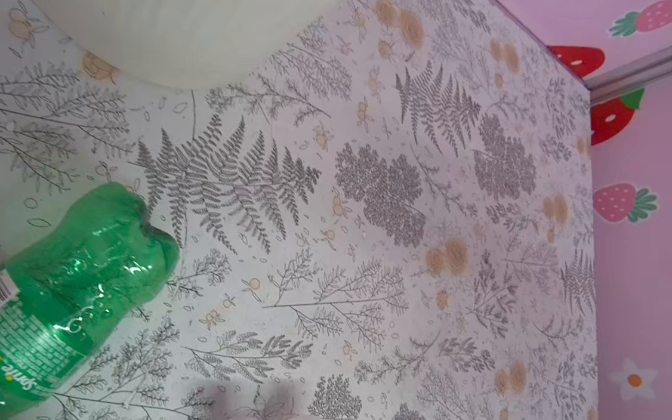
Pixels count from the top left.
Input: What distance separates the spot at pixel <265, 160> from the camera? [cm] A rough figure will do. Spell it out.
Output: thirty-three centimetres
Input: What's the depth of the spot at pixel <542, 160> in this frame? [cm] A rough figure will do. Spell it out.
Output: sixty-five centimetres
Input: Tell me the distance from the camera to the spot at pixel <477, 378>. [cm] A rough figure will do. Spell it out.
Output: forty-seven centimetres
